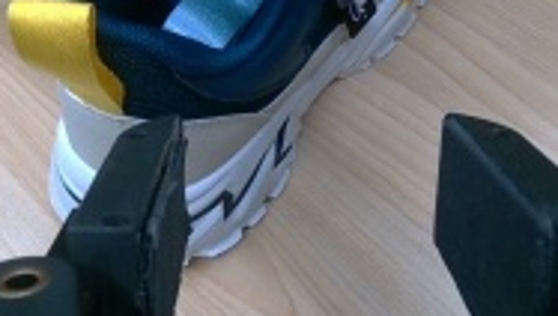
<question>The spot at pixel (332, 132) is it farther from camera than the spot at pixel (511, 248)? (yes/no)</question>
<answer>yes</answer>
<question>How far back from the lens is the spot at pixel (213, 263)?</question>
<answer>0.238 metres</answer>
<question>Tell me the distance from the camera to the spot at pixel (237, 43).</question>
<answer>0.188 metres</answer>
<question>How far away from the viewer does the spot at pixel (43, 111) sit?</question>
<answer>0.268 metres</answer>
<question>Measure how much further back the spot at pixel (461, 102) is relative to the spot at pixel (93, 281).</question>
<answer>0.187 metres</answer>
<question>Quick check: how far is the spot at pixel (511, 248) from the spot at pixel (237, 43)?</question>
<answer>0.123 metres</answer>
